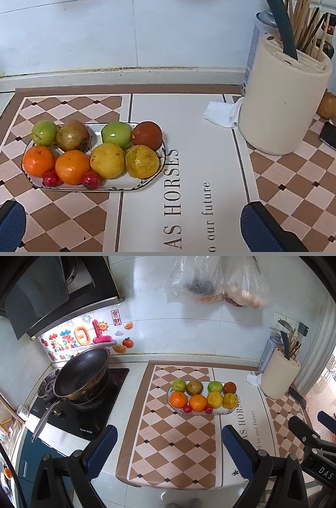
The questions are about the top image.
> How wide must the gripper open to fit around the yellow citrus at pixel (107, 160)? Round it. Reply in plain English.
roughly 6 cm
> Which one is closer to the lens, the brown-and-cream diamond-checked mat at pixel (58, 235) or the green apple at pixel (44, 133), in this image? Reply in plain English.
The brown-and-cream diamond-checked mat, it seems.
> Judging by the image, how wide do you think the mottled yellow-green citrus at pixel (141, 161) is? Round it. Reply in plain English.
I'd estimate 6 cm.
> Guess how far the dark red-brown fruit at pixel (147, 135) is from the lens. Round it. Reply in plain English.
Depth: 46 cm.
